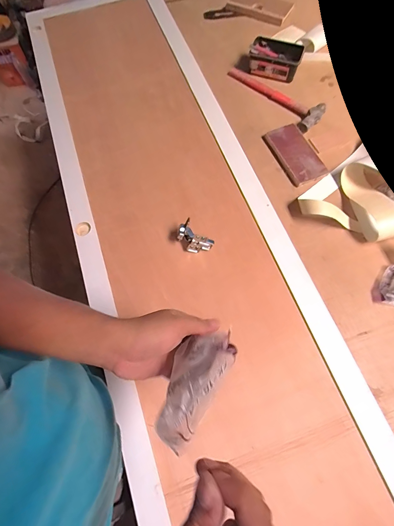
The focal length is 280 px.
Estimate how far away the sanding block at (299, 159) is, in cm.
71.1
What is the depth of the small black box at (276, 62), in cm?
80.5
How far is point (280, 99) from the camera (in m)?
0.763
